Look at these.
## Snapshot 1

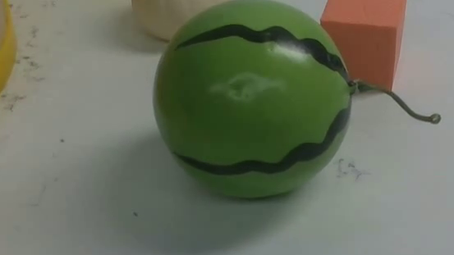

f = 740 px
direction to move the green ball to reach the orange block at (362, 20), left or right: right
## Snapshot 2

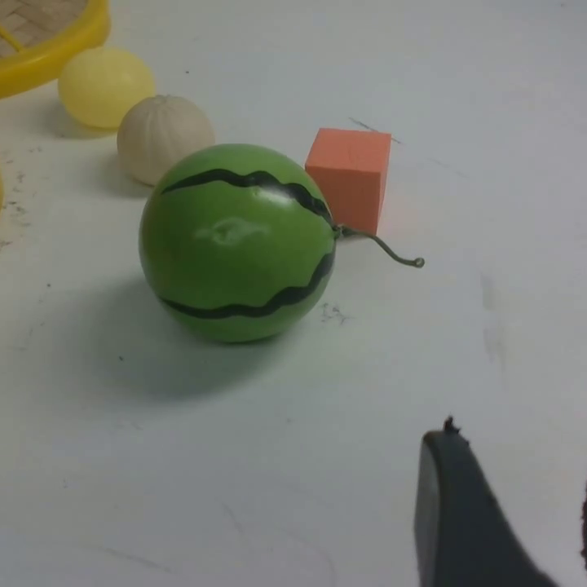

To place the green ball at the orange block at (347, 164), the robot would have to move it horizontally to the right in the image.
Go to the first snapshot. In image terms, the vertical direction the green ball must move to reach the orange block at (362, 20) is up.
